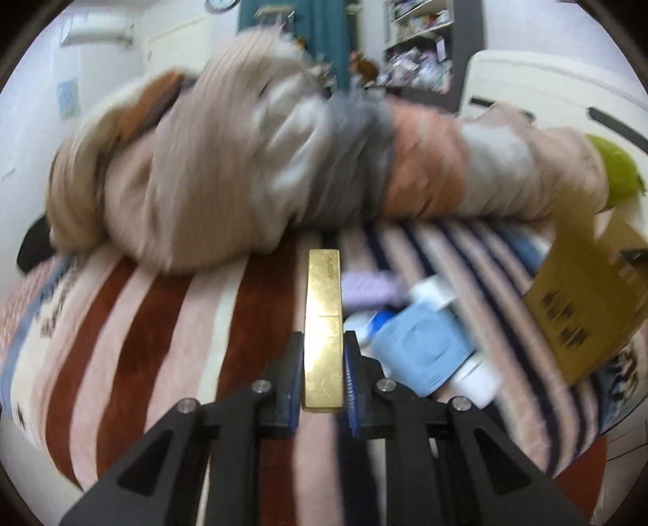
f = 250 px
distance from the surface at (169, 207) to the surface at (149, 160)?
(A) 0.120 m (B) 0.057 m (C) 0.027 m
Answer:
A
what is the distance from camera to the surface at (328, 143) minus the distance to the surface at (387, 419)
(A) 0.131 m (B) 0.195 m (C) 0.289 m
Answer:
B
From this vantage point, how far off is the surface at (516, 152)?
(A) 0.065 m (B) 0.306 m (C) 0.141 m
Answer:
B
